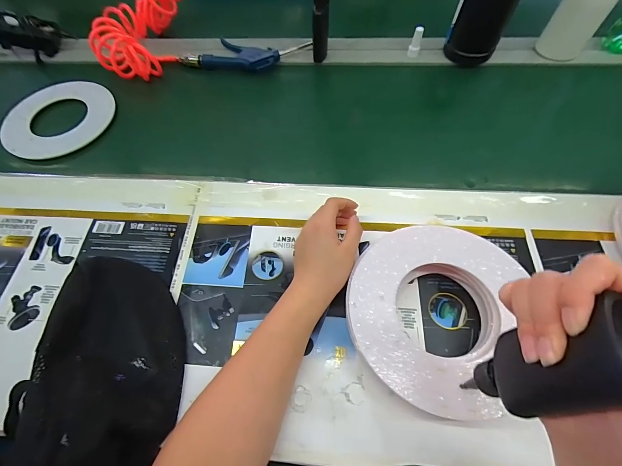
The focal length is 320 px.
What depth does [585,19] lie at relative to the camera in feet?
1.87

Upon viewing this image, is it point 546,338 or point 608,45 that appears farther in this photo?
point 608,45

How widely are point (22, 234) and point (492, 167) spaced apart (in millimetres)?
856

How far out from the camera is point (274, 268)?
409 mm

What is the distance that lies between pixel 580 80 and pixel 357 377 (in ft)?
2.09

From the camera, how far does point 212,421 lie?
273mm

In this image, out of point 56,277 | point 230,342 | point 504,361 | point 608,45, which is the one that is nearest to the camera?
point 504,361

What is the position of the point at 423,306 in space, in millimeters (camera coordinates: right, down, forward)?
(132, 88, 384)

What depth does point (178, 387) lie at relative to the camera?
33.1cm

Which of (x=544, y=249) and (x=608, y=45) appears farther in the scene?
(x=608, y=45)

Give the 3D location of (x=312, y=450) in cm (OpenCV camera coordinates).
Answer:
(0.0, 21.5, 31.0)

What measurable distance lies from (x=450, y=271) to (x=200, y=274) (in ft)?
0.99

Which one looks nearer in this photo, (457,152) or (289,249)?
(289,249)

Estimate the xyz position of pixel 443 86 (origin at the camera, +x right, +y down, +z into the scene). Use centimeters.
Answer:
(25.8, -28.8, 64.3)

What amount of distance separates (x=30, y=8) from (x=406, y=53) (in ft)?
4.04

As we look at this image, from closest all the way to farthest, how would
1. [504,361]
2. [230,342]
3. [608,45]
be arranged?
[504,361], [230,342], [608,45]

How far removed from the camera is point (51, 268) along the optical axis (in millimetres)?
408

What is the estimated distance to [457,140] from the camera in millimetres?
693

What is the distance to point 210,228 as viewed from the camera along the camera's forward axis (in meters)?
0.44

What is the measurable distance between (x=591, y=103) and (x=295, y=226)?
1.904ft

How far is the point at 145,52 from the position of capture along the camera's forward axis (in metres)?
0.58

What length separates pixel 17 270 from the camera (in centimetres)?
40.5

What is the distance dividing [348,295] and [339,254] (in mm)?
46
